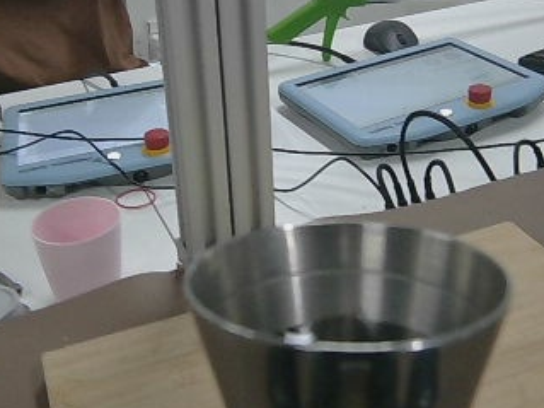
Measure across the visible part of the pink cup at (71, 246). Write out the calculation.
Actual span ≈ 6.8 cm
Edges: (39, 258), (119, 230)
Span in pixels = √((119 - 39)² + (258 - 230)²) = 85 px
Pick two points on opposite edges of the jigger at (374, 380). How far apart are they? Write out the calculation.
Actual span ≈ 4.8 cm
Edges: (217, 380), (478, 380)
Span in pixels = 478 - 217 = 261 px
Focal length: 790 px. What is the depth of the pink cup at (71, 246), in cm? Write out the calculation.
Depth = focal length × actual span / span in pixels = 790 × 6.8 / 85 = 63.2 cm
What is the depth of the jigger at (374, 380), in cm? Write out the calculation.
Depth = focal length × actual span / span in pixels = 790 × 4.8 / 261 = 14.5 cm
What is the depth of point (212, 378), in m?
0.44
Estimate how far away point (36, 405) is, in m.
0.45
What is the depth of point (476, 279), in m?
0.16
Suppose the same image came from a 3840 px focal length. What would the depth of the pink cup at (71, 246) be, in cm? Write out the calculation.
Depth = focal length × actual span / span in pixels = 3840 × 6.8 / 85 = 307.2 cm
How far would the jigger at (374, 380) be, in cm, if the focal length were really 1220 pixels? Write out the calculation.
Depth = focal length × actual span / span in pixels = 1220 × 4.8 / 261 = 22.4 cm
